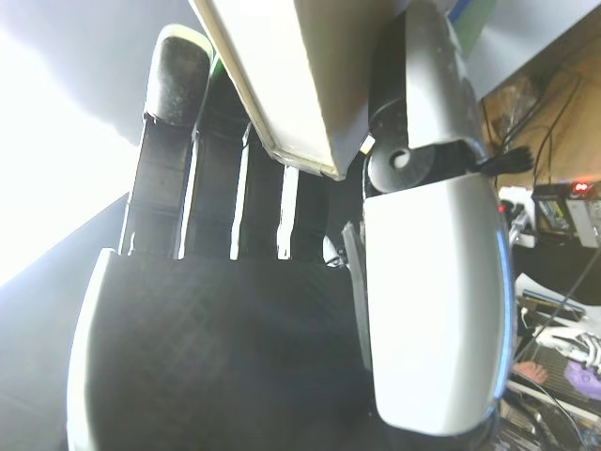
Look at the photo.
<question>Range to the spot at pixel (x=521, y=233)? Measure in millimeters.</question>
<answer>896mm</answer>
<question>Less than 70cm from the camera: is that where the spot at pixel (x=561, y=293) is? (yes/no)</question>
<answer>no</answer>
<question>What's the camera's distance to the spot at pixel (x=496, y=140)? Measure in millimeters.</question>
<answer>953mm</answer>
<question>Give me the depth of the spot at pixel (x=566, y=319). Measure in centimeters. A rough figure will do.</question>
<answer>97cm</answer>
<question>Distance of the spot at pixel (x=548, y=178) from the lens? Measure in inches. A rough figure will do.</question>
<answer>29in</answer>
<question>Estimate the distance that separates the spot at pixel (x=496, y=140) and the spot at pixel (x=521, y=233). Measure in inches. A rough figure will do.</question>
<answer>12in</answer>
